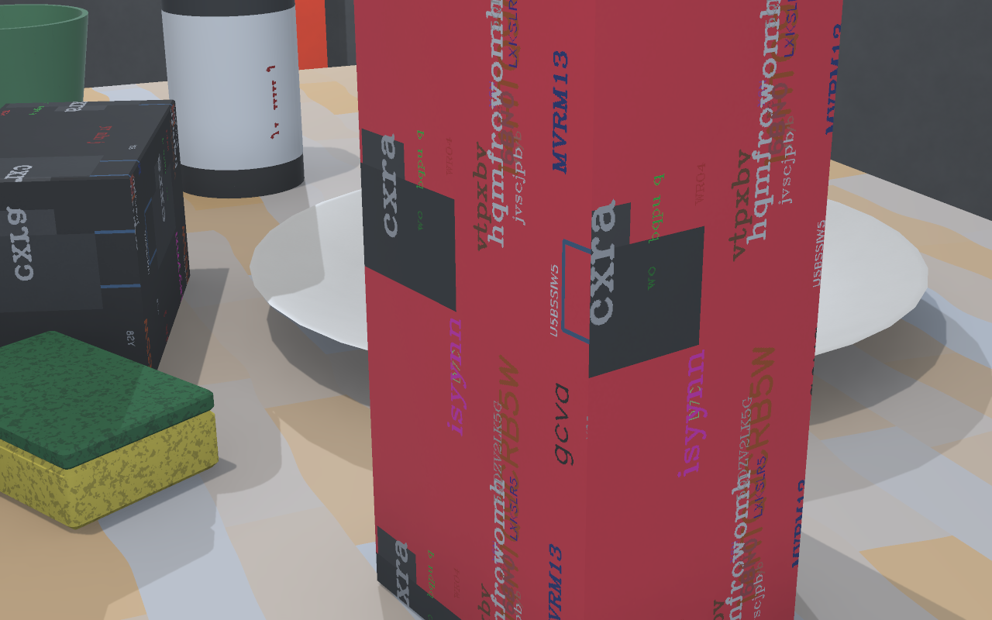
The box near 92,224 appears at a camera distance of 47.7 cm.
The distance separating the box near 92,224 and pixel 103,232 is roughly 0.5 cm.
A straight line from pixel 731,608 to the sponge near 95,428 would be 19.2 cm long.
